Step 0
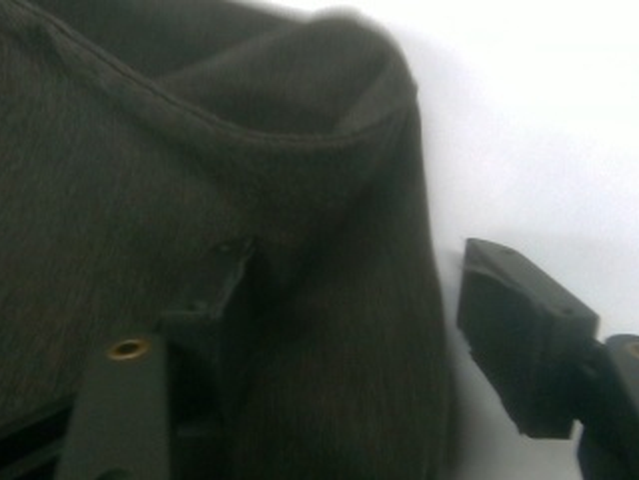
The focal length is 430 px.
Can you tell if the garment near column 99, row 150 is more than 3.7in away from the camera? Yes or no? yes
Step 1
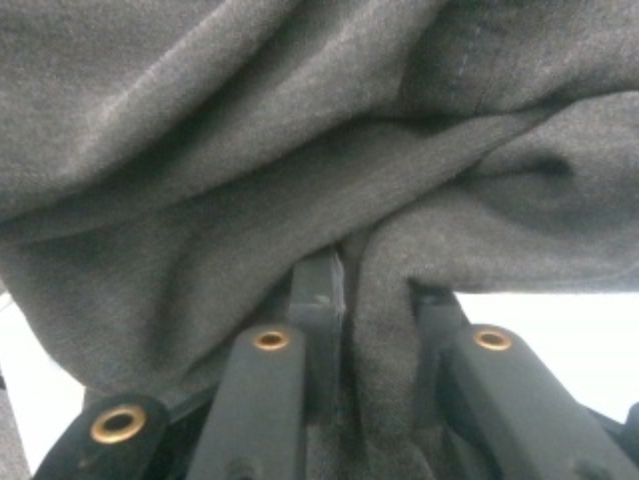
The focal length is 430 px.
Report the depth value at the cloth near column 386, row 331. Maybe 3.4in.
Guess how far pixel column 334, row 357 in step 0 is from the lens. Roughly 3.8in.
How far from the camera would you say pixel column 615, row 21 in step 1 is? Pixel column 615, row 21 in step 1 sits about 3.3in away.
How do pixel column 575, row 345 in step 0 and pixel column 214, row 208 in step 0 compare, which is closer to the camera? Pixel column 575, row 345 in step 0 is nearer.
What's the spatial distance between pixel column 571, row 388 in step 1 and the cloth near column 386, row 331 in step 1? Just about 7.2in.
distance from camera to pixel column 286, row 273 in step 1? Around 3.9in.
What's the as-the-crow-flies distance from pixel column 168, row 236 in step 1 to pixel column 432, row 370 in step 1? About 2.7in apart.
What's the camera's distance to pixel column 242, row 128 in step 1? About 3.6in from the camera.
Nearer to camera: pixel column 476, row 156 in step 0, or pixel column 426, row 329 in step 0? Pixel column 426, row 329 in step 0 is in front.
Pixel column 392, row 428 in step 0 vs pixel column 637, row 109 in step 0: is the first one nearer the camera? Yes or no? yes
